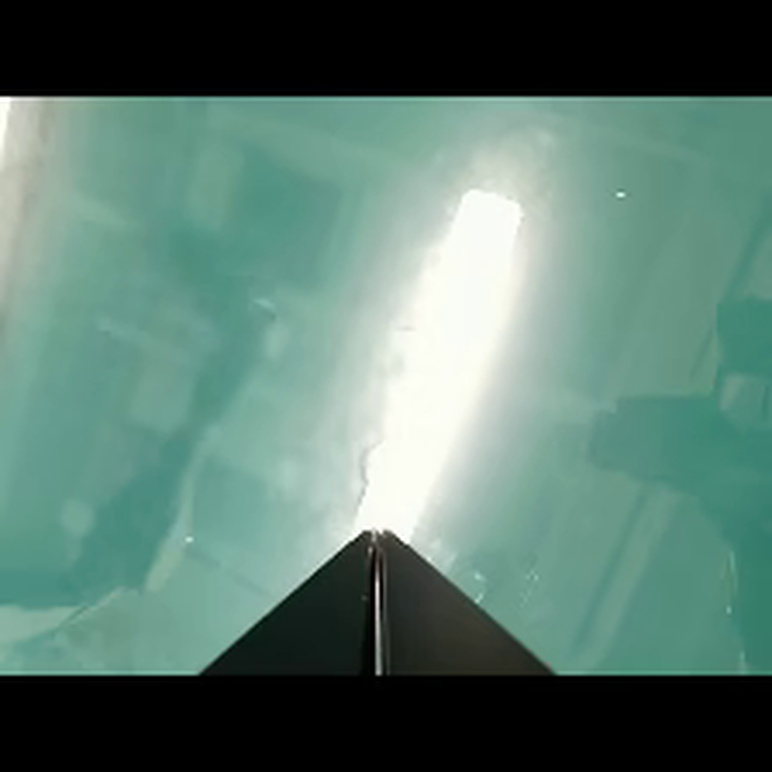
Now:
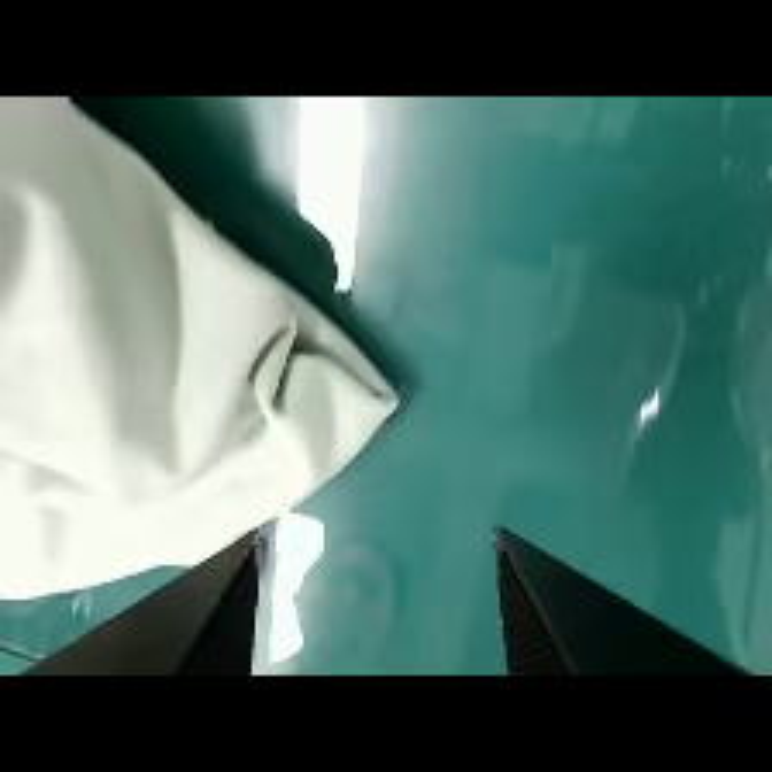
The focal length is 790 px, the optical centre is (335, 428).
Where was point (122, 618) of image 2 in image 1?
on the gripper
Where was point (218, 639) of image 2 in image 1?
on the gripper
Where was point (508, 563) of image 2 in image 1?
on the gripper
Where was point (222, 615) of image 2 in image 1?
on the gripper
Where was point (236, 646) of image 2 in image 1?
on the gripper
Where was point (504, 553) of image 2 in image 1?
on the gripper
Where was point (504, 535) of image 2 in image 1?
on the gripper
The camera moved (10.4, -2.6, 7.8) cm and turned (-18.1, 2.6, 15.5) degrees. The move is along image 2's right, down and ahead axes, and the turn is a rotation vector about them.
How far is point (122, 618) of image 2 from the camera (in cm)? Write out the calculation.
Match in image 1: it moves with the camera, so can't triangulate
Depth ≈ 12.5 cm
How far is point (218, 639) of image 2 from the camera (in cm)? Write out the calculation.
Match in image 1: it moves with the camera, so can't triangulate
Depth ≈ 13.5 cm
